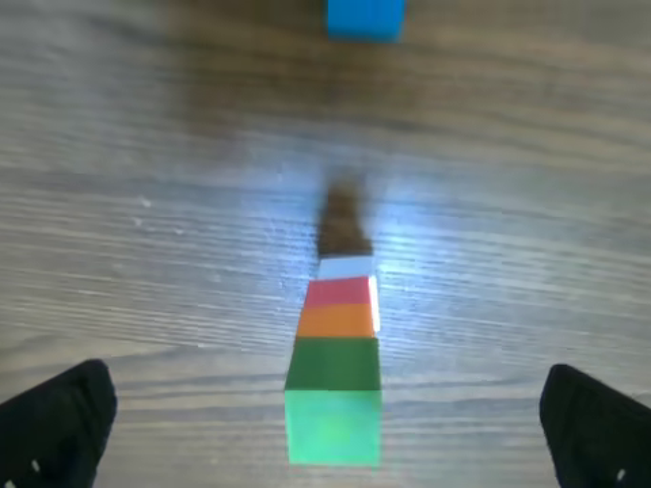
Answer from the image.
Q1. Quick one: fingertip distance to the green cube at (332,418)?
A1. approx. 3.1 centimeters

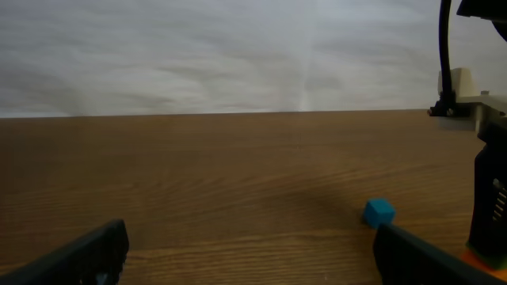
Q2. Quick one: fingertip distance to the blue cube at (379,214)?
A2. approx. 29.5 centimeters

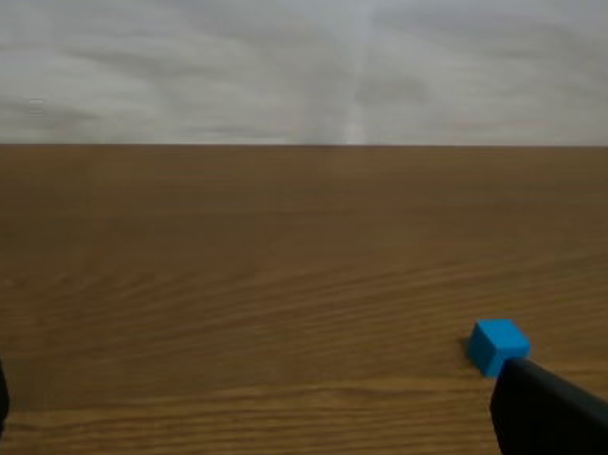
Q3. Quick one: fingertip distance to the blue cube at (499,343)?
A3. approx. 30.1 centimeters

